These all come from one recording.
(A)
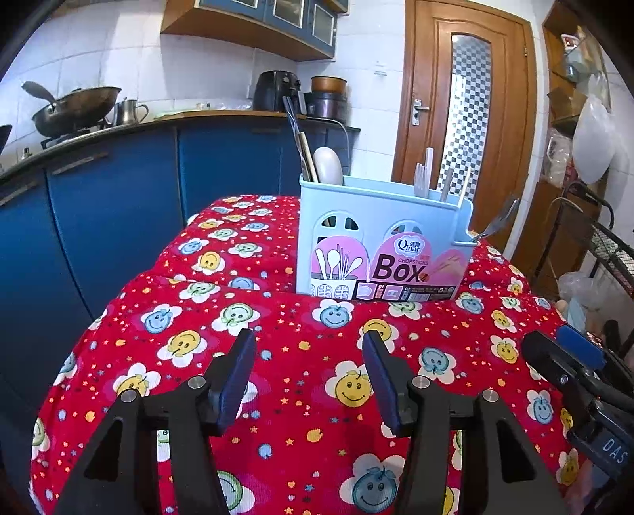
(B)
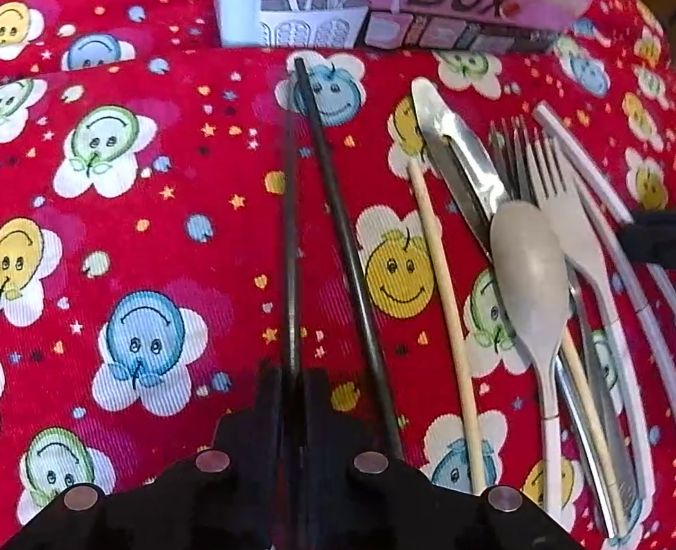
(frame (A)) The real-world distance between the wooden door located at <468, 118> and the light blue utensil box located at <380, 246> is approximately 148.1 cm.
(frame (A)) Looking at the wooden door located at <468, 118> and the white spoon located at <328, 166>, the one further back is the wooden door.
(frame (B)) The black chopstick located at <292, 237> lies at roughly 13.7 cm from the camera.
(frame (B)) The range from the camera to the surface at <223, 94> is 14.5 cm.
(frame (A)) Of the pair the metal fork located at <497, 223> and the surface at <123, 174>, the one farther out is the surface at <123, 174>.
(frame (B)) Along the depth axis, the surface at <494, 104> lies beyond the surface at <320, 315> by 3.8 cm.
